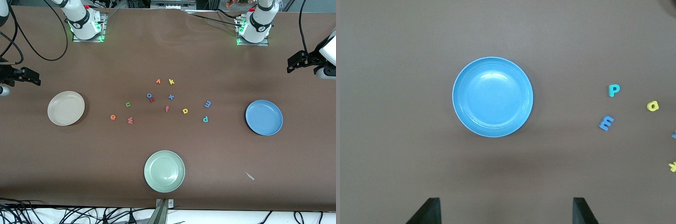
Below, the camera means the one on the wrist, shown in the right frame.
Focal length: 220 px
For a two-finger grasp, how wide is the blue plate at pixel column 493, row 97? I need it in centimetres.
Best guess: 19.8 centimetres.
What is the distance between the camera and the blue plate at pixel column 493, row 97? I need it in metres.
0.568 metres from the camera.
